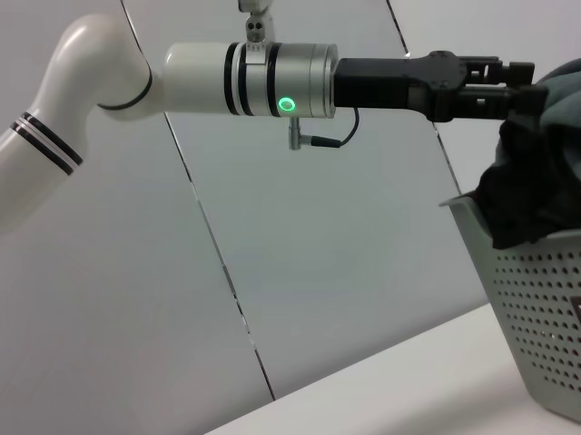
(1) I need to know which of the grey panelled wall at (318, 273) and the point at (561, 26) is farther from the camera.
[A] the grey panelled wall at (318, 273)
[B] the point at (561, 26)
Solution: A
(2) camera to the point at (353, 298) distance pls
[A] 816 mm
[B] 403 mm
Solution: A
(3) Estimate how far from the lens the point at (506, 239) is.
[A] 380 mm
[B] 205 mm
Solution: A
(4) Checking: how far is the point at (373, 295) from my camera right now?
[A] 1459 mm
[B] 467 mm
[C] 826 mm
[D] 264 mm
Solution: C
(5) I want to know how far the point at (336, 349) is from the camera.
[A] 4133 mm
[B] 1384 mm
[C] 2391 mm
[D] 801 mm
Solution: D
